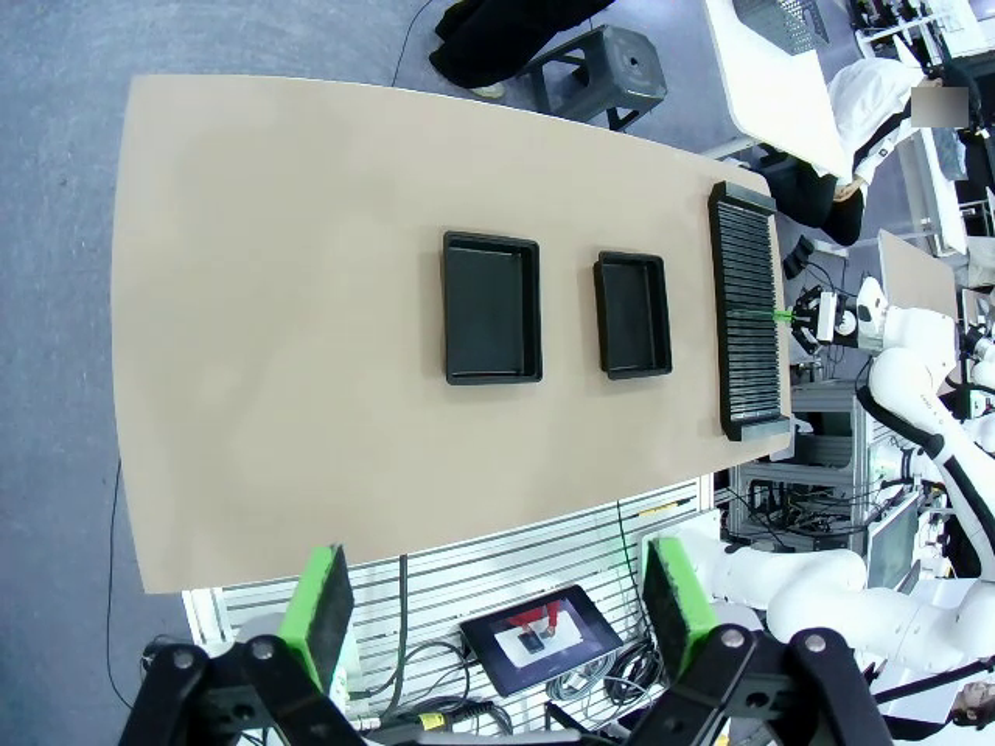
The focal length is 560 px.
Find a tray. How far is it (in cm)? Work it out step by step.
Pixel: (488, 271)
Opposite edges: (445, 308), (538, 306)
Apparent size = √((538 - 445)² + (308 - 306)²) = 93 px
True size ≈ 12.5 cm
Depth = focal length · true size / apparent size = 560 · 12.5 / 93 = 75.3 cm
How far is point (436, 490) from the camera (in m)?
0.69
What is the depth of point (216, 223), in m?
0.55
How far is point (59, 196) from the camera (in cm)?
109.4
